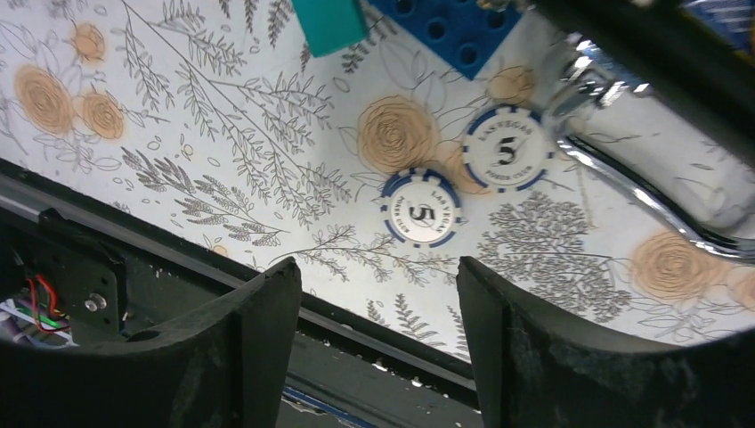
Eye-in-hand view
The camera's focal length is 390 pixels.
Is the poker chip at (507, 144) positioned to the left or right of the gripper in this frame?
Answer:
Right.
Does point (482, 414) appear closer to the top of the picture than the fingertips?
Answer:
No.
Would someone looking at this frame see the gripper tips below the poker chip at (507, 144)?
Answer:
Yes.
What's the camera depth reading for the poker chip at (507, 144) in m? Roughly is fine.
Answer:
0.17 metres.
